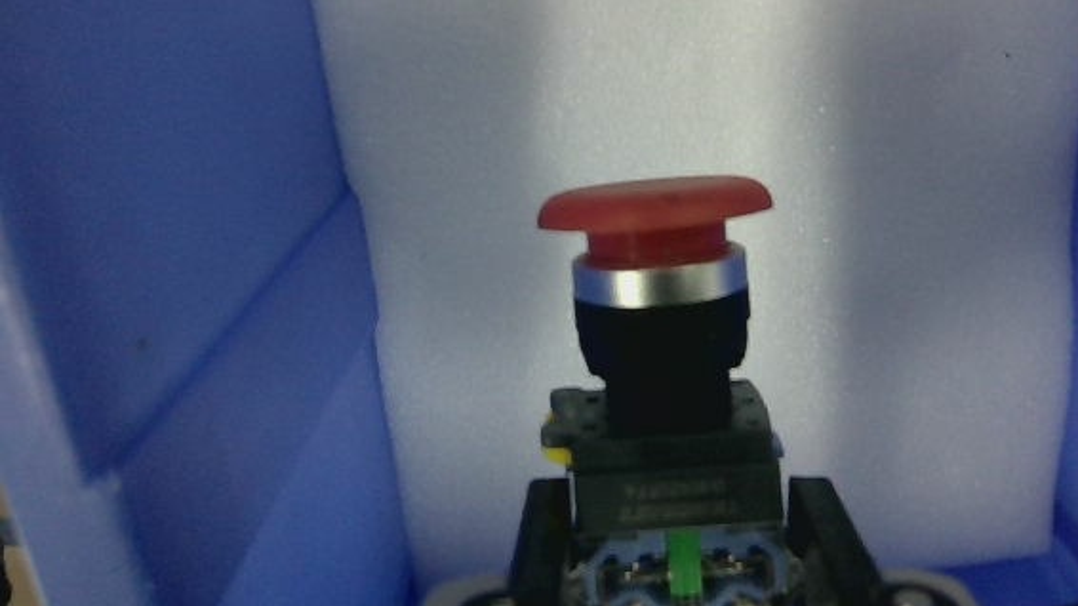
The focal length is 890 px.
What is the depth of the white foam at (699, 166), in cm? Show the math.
Physical span ≈ 17.0 cm
Endpoints: (347, 166), (1071, 166)
Span in the image = 1071 - 347 = 724 px
Depth = focal length · physical span / span in the image = 890 · 17.0 / 724 = 20.9 cm
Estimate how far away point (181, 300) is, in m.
0.13
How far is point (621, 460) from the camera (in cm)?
14.4
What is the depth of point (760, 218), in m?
0.21
